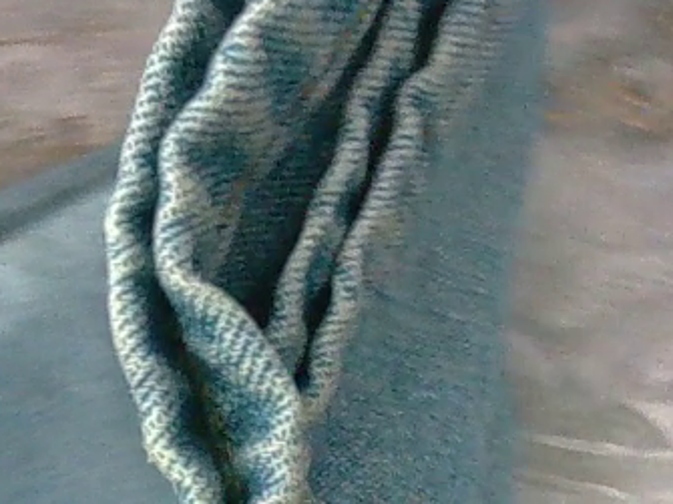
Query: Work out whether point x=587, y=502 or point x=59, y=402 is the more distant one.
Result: Point x=59, y=402.
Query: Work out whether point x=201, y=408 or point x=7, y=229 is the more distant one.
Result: Point x=7, y=229.
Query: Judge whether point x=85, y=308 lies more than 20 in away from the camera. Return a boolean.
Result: False
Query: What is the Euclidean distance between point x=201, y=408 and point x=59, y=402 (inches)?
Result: Around 8.9 in.
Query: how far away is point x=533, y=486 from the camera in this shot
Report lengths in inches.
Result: Around 9.5 in.
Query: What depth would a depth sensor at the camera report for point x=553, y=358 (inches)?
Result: Around 9.5 in.
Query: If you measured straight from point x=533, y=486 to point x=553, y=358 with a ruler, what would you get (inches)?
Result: Around 1.6 in.
